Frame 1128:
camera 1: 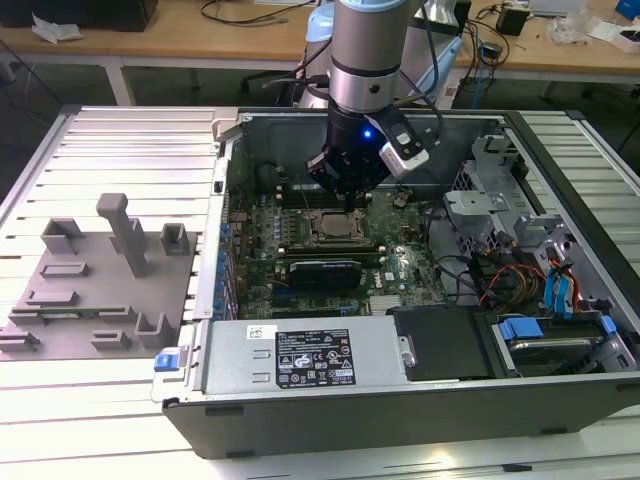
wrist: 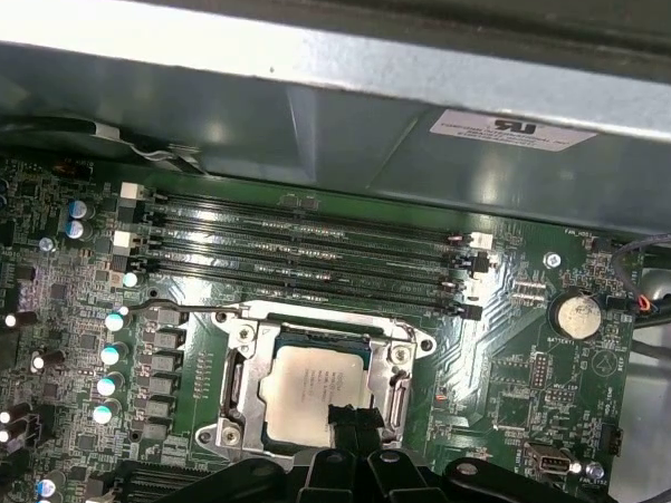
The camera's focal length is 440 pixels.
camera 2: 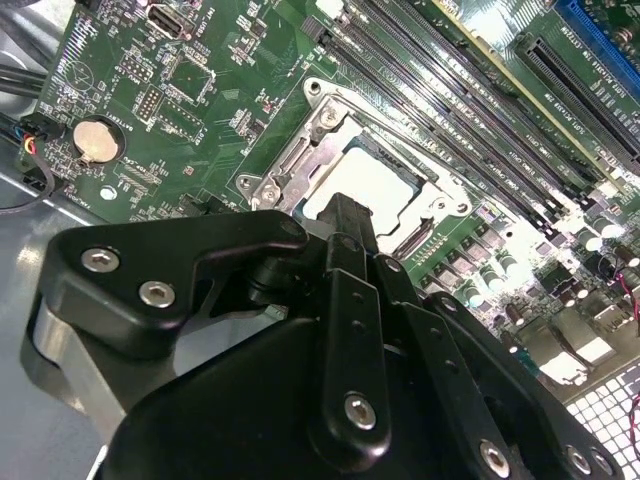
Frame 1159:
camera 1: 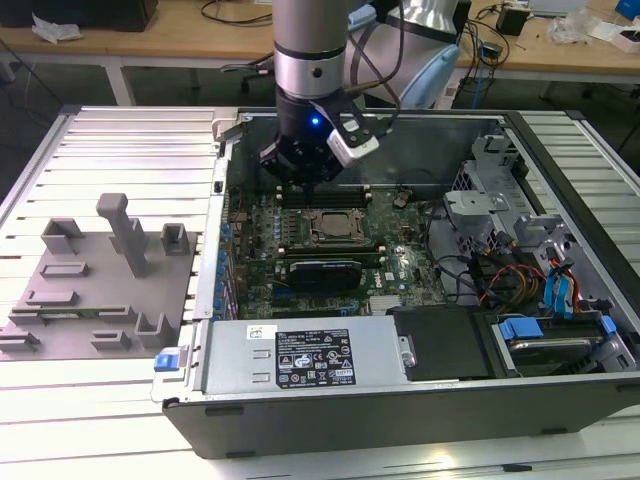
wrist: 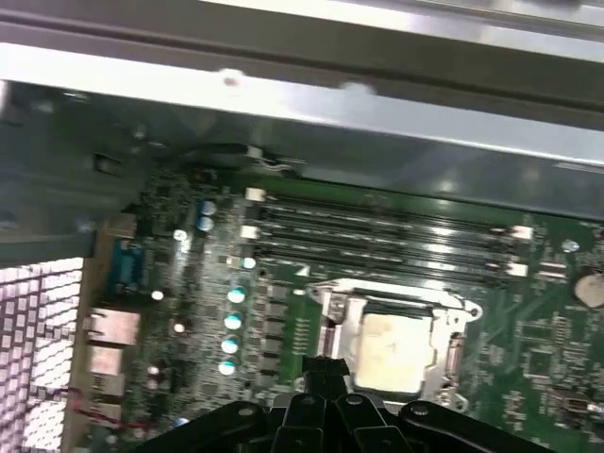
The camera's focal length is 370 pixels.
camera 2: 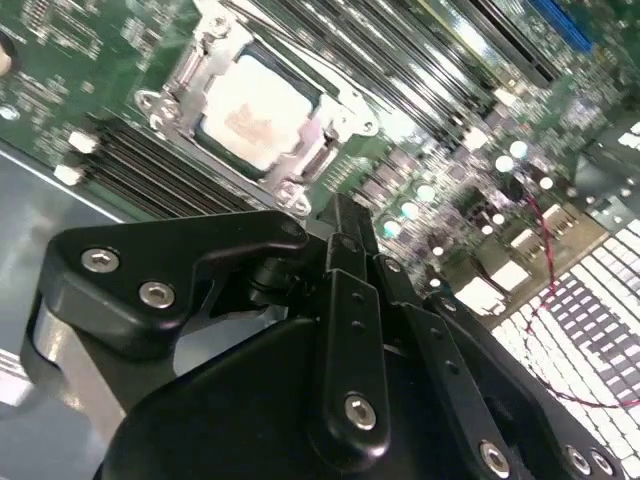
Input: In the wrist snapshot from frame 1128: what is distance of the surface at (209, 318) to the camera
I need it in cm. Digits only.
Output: 20.2
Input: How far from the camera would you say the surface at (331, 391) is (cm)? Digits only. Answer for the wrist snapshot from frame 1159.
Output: 12.4
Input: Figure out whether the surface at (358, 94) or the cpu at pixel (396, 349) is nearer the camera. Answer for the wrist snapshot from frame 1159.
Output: surface at (358, 94)
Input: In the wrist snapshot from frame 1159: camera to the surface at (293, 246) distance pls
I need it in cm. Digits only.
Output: 21.9
